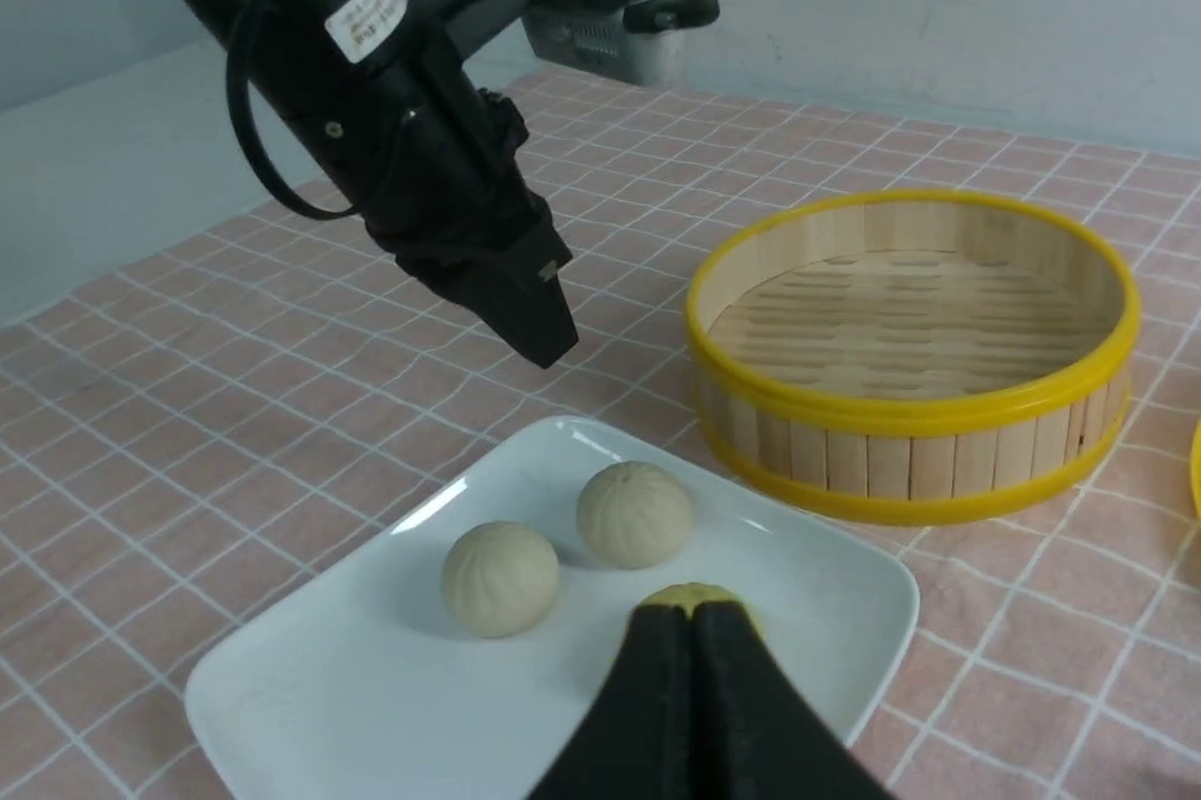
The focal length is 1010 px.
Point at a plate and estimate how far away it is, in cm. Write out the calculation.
Location: (350, 701)
Edges: (198, 663), (879, 551)
Span in the image = sqrt((879 - 198)^2 + (663 - 551)^2) = 690 px
Physical span: about 29.8 cm
Distance from the camera = focal length * physical span / span in the image = 1010 * 29.8 / 690 = 43.6 cm
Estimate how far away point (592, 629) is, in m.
0.445
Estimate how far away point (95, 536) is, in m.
0.567
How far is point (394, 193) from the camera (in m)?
0.342
